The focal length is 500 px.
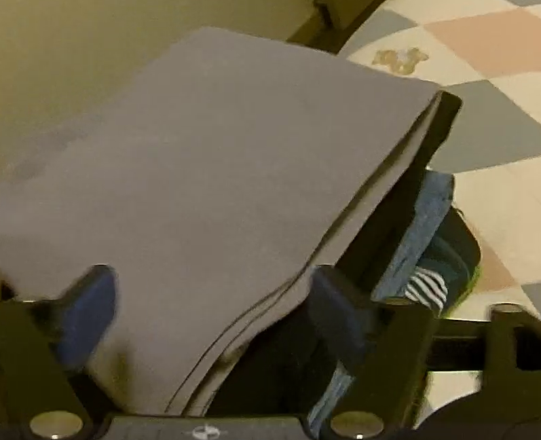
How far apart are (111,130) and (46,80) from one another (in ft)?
3.873

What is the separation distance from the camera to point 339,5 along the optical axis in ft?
6.790

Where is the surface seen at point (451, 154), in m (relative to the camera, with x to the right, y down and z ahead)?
(0.174, -0.059, 0.463)

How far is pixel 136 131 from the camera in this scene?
29.9 centimetres

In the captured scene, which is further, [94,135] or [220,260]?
[94,135]

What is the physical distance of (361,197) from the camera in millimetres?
230

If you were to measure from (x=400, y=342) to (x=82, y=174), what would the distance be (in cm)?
24.9

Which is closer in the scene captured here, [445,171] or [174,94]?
[174,94]

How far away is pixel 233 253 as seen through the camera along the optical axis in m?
0.223

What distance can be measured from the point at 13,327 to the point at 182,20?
1.690m

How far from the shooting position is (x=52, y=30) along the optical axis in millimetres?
1268

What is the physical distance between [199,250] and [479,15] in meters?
0.501

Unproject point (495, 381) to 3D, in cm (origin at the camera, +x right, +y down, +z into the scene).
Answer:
(3.4, 2.5, 6.8)

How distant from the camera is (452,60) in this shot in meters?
0.525

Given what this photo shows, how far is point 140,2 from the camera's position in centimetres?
145.1

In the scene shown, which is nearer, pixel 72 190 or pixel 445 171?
pixel 72 190

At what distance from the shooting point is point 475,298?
0.391 m

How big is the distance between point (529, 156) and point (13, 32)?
1284mm

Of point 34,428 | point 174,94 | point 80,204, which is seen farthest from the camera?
point 174,94

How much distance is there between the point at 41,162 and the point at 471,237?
1.007 ft

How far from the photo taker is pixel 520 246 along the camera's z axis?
394 mm

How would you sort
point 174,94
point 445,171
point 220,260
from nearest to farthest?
point 220,260 → point 174,94 → point 445,171

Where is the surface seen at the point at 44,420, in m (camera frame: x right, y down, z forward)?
(-0.028, 0.027, 0.057)
